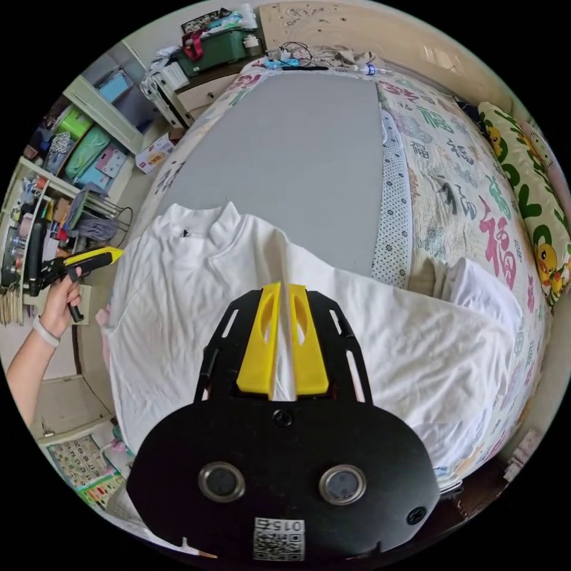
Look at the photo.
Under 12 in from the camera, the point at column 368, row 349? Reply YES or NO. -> YES
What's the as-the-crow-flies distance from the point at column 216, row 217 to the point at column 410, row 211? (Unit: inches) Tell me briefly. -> Around 12.9 in, point to point.
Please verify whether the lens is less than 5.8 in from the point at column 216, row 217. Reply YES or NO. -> NO
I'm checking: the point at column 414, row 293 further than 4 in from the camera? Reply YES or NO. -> YES
